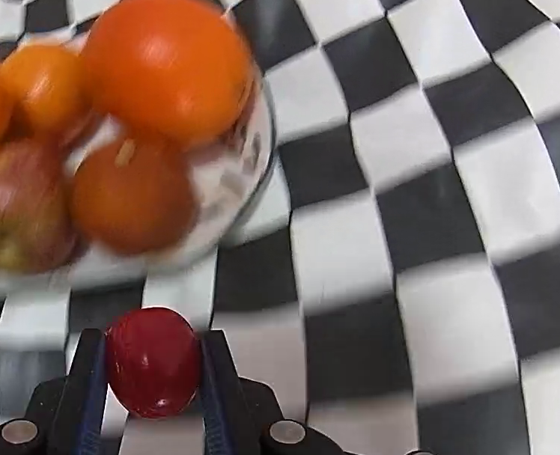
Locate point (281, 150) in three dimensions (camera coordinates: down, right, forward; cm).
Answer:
(-3.7, 0.1, 22.4)

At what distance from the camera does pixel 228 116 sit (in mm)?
203

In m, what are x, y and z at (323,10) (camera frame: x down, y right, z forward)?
(-0.110, 0.028, 0.221)

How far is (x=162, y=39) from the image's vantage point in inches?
7.22

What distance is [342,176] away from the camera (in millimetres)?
205

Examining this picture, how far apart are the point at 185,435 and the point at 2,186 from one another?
0.13 metres

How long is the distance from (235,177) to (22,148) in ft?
0.33

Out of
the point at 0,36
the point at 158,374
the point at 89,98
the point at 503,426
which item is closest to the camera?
the point at 158,374

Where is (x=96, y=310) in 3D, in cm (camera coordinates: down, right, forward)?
(4.1, -8.7, 20.8)

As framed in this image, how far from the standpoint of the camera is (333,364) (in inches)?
6.56

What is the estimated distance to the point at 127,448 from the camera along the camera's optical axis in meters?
0.17

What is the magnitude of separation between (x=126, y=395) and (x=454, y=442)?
0.355 ft

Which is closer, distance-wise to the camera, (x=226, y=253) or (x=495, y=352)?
(x=495, y=352)

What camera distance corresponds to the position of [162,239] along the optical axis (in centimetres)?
19.1

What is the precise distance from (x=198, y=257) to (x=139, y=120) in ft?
0.23

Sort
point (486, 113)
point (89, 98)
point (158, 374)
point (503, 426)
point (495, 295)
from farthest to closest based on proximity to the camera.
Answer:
point (89, 98) > point (486, 113) > point (495, 295) > point (503, 426) > point (158, 374)

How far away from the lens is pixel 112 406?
7.10 inches

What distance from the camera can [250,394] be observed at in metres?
0.10

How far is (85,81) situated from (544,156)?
209mm

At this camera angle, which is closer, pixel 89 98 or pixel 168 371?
pixel 168 371

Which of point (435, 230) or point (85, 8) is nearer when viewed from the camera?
point (435, 230)

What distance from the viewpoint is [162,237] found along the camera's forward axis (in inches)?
7.48

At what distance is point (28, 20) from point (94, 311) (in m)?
0.22
